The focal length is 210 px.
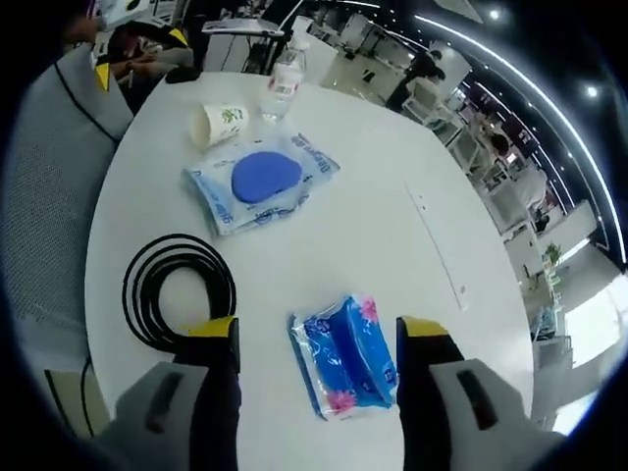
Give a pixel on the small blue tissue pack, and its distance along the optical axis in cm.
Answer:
(346, 355), 18.6 cm

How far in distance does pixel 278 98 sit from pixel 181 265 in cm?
32.6

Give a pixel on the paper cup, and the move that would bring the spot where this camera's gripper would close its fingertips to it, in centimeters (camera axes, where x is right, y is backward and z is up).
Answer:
[219, 123], offset (-14.8, -10.8, 20.6)

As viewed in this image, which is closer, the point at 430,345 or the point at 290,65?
the point at 430,345

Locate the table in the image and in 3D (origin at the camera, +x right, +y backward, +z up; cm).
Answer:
(392, 245), at (12.2, -31.9, -2.3)

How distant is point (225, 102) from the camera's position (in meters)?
0.347

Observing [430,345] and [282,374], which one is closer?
[430,345]

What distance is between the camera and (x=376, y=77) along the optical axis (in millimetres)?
3650

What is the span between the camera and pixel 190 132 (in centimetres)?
25.5

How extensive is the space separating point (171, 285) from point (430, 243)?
1.392 feet

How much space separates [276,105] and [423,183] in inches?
15.96

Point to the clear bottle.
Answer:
[284,74]

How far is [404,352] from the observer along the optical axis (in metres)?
0.078

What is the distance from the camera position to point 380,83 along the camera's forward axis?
3567mm

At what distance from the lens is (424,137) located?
748 mm

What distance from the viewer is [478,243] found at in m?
0.482

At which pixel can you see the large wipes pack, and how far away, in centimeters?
(259,179), 26.5 centimeters

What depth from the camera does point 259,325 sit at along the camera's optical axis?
18.7cm

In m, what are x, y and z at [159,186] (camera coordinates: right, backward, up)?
(-0.208, -0.209, 0.058)

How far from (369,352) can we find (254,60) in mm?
2408

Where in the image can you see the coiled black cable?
(177, 289)

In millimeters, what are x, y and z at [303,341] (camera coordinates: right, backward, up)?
(-14, -192, -114)

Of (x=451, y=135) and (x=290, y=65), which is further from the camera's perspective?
(x=451, y=135)
